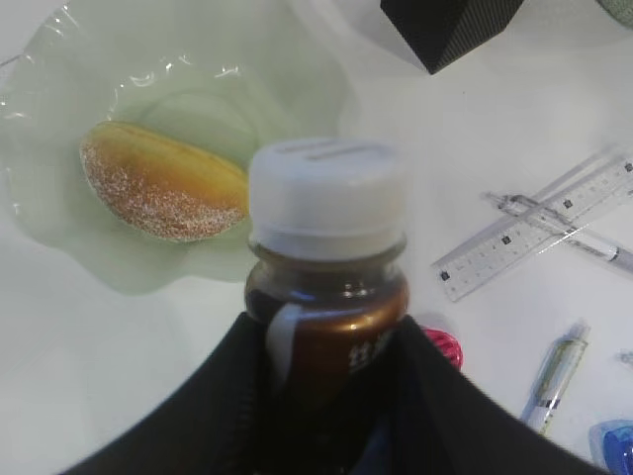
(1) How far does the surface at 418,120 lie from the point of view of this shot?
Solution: about 0.367 m
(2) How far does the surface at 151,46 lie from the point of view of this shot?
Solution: about 0.347 m
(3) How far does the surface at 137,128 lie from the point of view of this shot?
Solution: about 0.312 m
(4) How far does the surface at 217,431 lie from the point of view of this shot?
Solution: about 0.071 m
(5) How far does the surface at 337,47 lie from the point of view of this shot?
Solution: about 0.376 m
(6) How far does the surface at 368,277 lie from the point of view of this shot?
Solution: about 0.096 m
